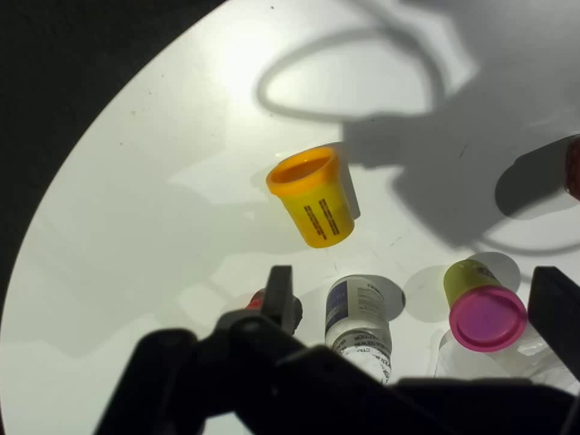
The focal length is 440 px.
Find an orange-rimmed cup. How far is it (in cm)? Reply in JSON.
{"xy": [318, 205], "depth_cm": 28.7}
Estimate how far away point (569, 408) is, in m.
0.084
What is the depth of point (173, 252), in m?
0.352
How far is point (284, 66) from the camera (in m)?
0.292
